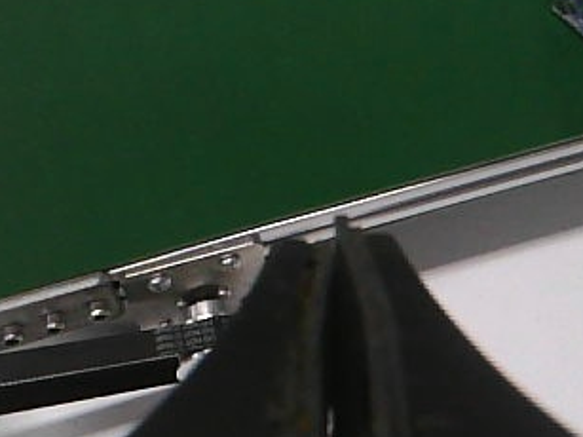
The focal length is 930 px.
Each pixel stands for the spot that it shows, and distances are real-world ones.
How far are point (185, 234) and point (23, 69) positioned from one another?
0.102 m

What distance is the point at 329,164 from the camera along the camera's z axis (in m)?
0.330

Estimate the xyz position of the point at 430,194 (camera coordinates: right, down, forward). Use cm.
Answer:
(4.8, -0.8, 32.5)

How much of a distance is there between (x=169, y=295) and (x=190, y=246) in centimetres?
2.1

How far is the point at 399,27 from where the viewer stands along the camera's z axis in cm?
35.5

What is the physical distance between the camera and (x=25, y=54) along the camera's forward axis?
36.8cm

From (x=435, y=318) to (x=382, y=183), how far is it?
23.0 cm

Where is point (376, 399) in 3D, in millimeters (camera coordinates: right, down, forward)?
(8, 16, 85)

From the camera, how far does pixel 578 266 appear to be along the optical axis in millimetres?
375

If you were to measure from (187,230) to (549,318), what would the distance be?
0.147 m

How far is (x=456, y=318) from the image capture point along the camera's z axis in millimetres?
372

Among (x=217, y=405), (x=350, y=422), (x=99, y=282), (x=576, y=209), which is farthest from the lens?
(x=576, y=209)

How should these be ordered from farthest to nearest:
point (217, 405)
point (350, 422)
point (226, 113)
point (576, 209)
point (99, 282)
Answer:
point (576, 209), point (226, 113), point (99, 282), point (350, 422), point (217, 405)

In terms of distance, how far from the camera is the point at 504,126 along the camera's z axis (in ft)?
1.080

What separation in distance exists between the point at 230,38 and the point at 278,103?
38 mm

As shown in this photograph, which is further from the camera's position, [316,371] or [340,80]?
[340,80]

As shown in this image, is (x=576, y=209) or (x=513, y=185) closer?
(x=513, y=185)

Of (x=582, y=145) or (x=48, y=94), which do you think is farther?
(x=48, y=94)

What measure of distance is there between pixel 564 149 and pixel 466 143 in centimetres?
3.5

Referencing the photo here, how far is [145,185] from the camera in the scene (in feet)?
1.093

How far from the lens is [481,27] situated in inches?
13.83

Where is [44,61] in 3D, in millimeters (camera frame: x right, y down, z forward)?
(-97, -61, 365)

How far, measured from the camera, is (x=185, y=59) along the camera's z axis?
359 mm
